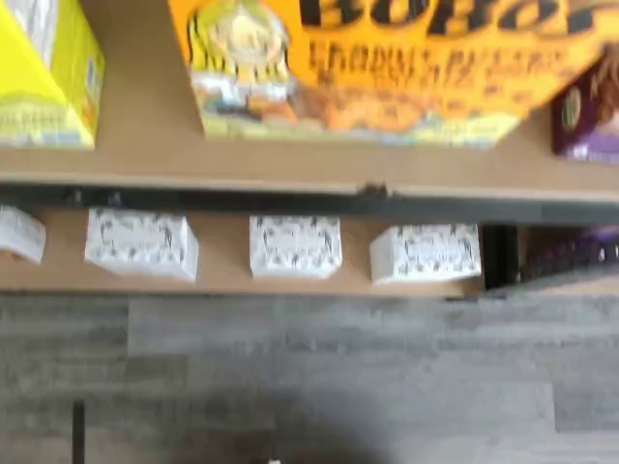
Operator: Do you think the point at [592, 379] or the orange box @ [387, 67] is closer to the camera?
Robot: orange box @ [387, 67]
Operator: Is it the case that the point at [565, 138] lies farther from the camera than the point at [298, 256]? Reply YES or NO.
Robot: NO
Operator: Taking depth into account, what's the distance between the orange box @ [387, 67] and the point at [592, 379] in metres? Just the number.
Robot: 0.98
